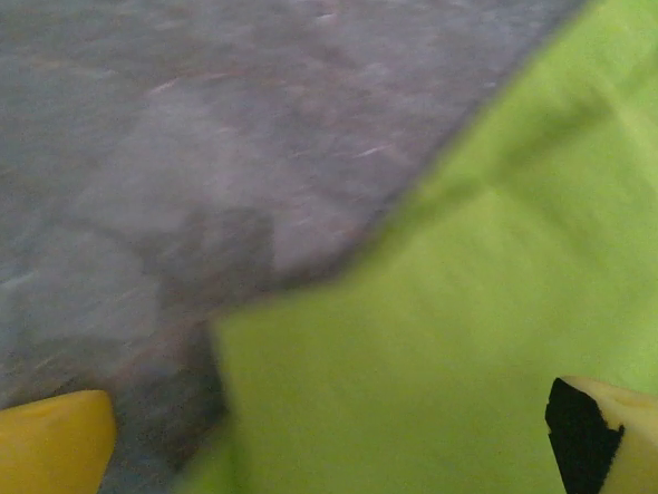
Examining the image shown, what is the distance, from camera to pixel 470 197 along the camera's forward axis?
12.2 cm

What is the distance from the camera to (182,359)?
10.2 centimetres

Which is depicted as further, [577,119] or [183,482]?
[577,119]

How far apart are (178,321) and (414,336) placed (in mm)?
60

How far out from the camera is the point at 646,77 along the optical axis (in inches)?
5.48

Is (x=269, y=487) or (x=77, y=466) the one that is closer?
(x=77, y=466)

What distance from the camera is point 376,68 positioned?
11.6 centimetres

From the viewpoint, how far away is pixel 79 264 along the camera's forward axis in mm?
97

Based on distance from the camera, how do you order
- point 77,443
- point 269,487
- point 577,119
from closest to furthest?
point 77,443 < point 269,487 < point 577,119

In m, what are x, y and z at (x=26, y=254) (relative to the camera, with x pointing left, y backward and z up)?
(0.066, -0.094, -0.002)

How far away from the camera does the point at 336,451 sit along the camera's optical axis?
0.111 m

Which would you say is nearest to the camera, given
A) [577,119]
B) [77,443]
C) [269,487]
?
[77,443]

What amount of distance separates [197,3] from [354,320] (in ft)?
0.286

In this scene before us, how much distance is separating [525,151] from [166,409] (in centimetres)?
11.8

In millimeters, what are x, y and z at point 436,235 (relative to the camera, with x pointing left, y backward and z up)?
(-29, -120, 3)

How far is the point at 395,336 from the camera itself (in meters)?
0.116

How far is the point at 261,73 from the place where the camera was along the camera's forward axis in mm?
108

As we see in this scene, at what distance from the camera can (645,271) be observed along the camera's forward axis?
13.8 centimetres

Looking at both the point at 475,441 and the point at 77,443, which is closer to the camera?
the point at 77,443

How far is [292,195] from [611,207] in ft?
0.326

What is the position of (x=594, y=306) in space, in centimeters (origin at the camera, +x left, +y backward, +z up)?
(-8.0, -13.3, -1.8)

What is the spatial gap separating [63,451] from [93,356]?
2.3cm

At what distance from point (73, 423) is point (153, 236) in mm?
41
